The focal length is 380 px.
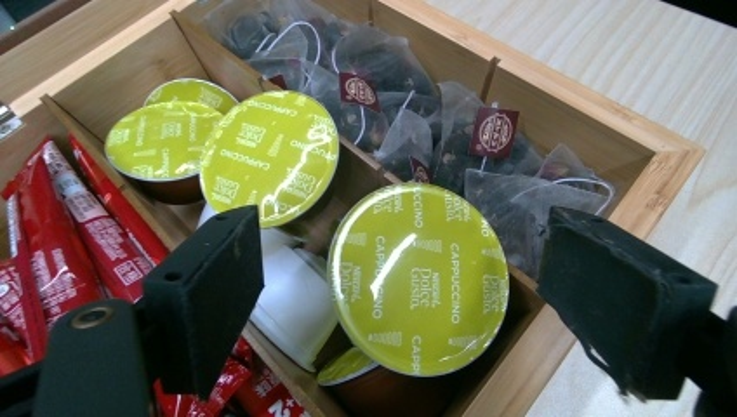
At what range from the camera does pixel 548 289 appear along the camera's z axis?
0.089 metres

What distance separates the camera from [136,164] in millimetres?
158

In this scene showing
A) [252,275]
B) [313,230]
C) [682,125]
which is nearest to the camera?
[252,275]

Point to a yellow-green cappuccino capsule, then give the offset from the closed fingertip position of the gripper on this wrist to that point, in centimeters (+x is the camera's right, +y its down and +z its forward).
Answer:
(419, 278), offset (0.4, 1.2, -1.0)

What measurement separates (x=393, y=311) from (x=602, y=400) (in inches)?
5.08

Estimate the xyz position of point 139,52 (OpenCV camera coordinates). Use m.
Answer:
(-0.112, -0.076, 0.183)

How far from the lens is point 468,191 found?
159mm

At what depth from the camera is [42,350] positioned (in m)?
0.105

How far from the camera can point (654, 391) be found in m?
0.064

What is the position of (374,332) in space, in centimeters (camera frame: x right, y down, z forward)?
(0.2, 3.2, 9.7)

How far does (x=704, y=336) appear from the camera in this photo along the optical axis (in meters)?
0.059

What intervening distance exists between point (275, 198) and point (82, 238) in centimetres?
7.7

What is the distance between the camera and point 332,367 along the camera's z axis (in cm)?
13.9

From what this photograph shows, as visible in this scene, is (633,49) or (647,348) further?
(633,49)

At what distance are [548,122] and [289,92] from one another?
10.4cm

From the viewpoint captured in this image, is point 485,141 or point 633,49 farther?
point 633,49

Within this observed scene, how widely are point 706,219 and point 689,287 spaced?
0.613ft

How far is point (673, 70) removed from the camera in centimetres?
23.9
